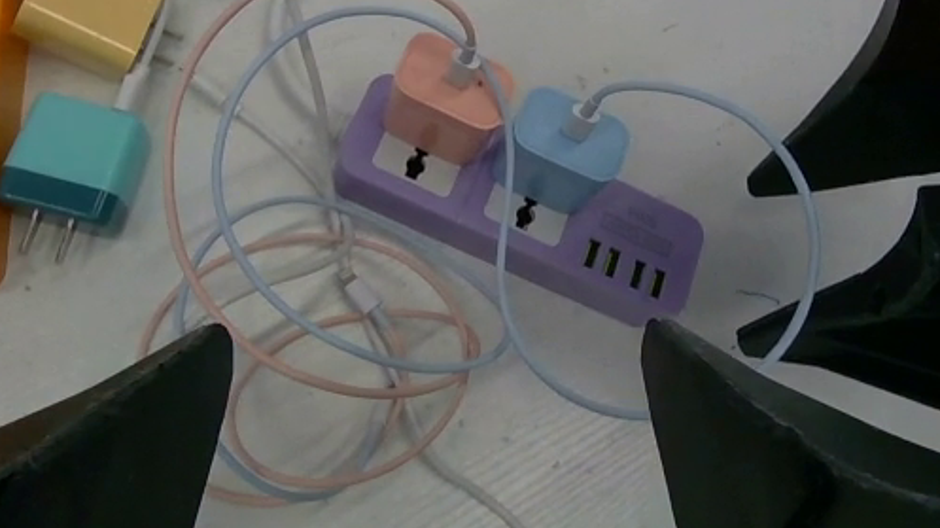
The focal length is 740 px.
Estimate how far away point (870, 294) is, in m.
0.218
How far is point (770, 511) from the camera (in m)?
0.088
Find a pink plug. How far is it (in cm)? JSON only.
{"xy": [449, 93], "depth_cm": 26.2}
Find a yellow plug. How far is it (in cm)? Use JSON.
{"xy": [89, 6], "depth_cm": 28.0}
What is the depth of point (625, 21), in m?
0.378
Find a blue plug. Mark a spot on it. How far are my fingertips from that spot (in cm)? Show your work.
Where the fingertips would meet: at (438, 334), depth ≈ 14.8 cm
Blue plug: at (572, 148), depth ≈ 26.7 cm
Ahead = object depth − fingertip depth = 26.7 − 14.8 = 11.9 cm
Right of the fingertips ≈ 4.2 cm
Down from the fingertips ≈ -4.7 cm
Distance = √(ahead² + right² + down²) = √(11.9² + 4.2² + (-4.7)²) = 13.5 cm
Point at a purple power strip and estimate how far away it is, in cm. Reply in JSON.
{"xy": [515, 216], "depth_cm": 30.1}
